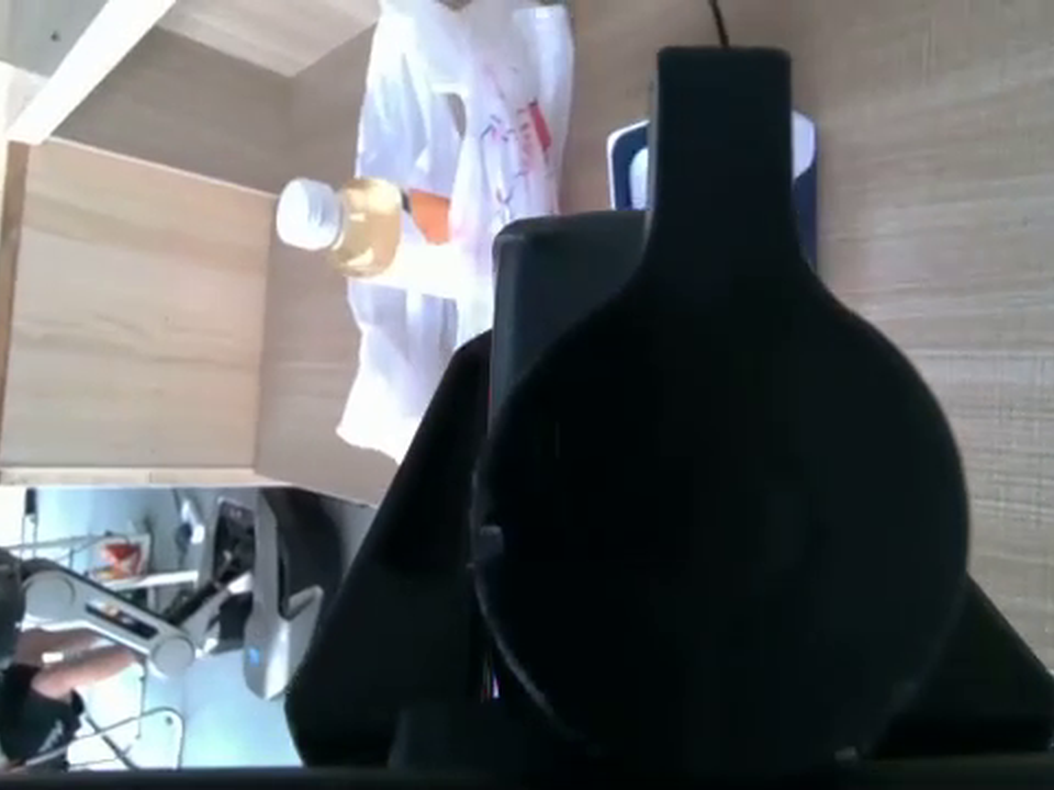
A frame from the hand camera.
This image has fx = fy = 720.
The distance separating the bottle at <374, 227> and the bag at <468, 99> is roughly 4.2 inches.
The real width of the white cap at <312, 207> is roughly 1.5 inches.
